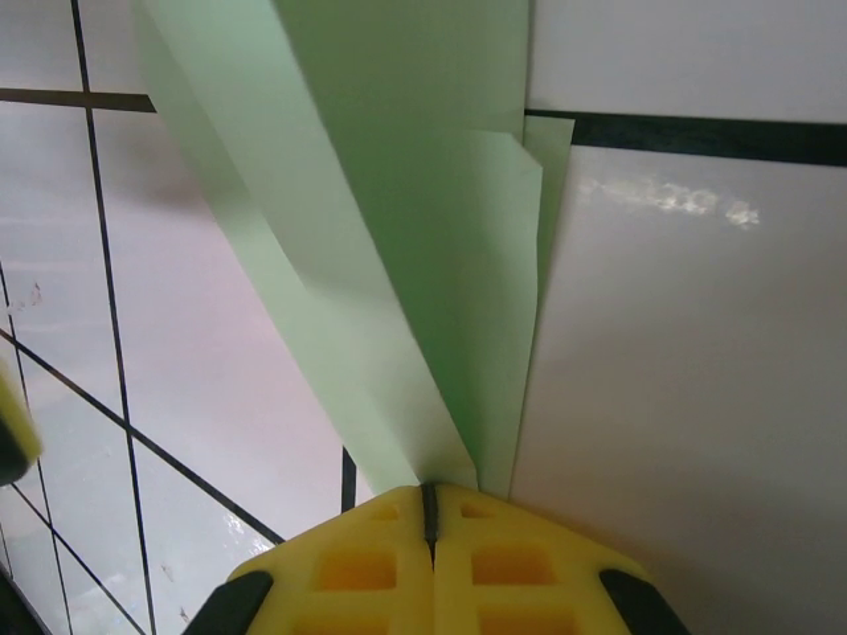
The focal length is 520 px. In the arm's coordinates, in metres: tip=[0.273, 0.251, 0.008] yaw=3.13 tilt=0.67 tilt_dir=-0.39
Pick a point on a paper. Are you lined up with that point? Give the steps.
Paper: at (375, 188)
Going straight down, the gripper lands at: (440, 511)
Gap right in the image ≈ -0.002 m
Gap up in the image ≈ 0.056 m
Image right, in the arm's axes = (cos(yaw), sin(yaw)) = (cos(3.13), sin(3.13)) = (-1.000, 0.012)
Image up, in the arm's axes = (-sin(yaw), cos(yaw)) = (-0.012, -1.000)
Move = gap right × image right + gap up × image up = -0.002 × (-1.000, 0.012) + 0.056 × (-0.012, -1.000) = (0.001, -0.056) m
Goal = tip + move = (0.273, 0.251) + (0.001, -0.056) = (0.274, 0.195) m
Length of the move = √(0.001² + (-0.056)²) = 0.056 m
Lined up (within 0.02 m)? 0.056 ≥ 0.02, so no
